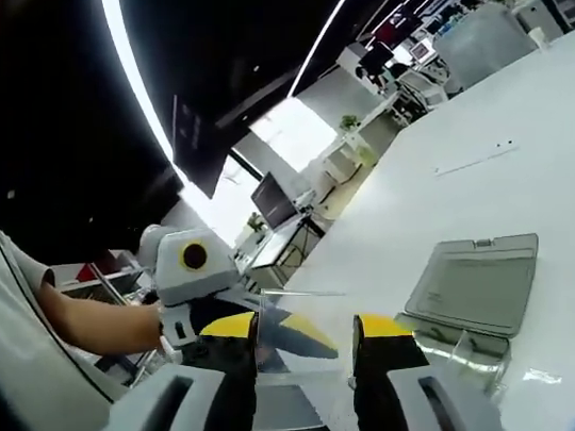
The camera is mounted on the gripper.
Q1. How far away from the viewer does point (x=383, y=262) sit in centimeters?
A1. 44.0

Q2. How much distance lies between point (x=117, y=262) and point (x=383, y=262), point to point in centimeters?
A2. 326.5

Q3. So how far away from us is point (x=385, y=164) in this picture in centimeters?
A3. 92.6

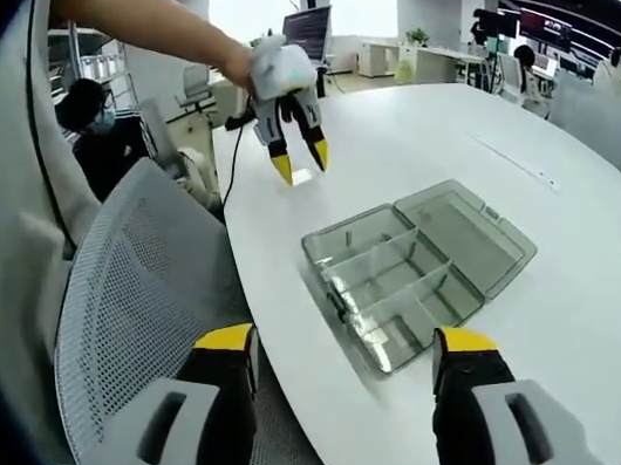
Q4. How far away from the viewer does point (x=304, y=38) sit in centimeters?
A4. 74.6

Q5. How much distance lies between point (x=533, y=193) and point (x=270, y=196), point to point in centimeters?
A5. 49.0

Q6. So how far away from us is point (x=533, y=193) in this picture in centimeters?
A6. 31.8

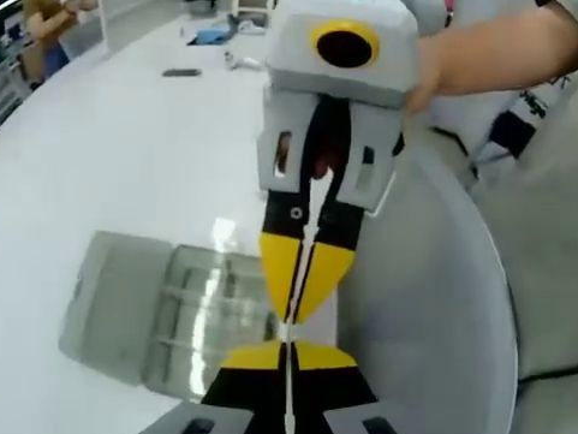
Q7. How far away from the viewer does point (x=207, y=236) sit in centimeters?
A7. 32.4

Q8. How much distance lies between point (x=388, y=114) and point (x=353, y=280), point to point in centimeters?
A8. 25.4

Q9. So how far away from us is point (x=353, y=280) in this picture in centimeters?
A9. 33.1

